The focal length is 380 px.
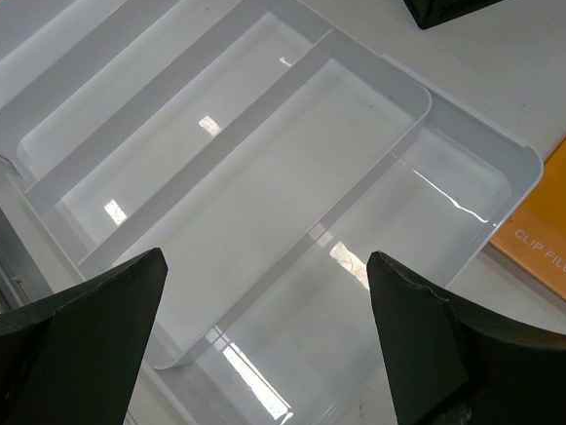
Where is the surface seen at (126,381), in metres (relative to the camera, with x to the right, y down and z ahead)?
(-0.048, 0.051, 0.114)

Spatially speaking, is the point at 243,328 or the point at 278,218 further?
the point at 278,218

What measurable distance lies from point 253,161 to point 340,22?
152 millimetres

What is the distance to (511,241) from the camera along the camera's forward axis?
9.84 inches

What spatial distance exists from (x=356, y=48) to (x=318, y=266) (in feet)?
0.56

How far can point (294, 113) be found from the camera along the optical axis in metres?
0.32

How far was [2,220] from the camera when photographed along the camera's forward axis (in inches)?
13.25

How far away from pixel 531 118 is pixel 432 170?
0.09 m

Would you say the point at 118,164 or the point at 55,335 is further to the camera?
the point at 118,164

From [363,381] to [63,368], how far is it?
210 mm

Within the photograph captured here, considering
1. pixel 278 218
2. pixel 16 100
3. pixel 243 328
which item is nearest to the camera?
pixel 243 328

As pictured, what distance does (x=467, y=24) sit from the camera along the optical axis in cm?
32.0

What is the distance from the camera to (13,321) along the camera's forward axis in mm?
78

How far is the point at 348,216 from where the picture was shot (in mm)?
283

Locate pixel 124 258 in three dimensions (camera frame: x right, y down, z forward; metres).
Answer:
(-0.124, 0.036, 0.297)

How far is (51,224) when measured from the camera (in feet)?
0.97

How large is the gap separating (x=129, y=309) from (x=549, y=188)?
274 mm

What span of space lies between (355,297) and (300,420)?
8.8 cm

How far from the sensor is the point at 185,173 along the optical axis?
29.2 centimetres

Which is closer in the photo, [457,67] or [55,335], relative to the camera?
[55,335]

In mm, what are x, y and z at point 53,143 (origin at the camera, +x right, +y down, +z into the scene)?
(-207, -62, 340)

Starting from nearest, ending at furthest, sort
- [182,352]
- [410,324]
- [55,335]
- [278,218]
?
[55,335] → [410,324] → [182,352] → [278,218]

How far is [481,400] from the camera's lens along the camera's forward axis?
67 mm
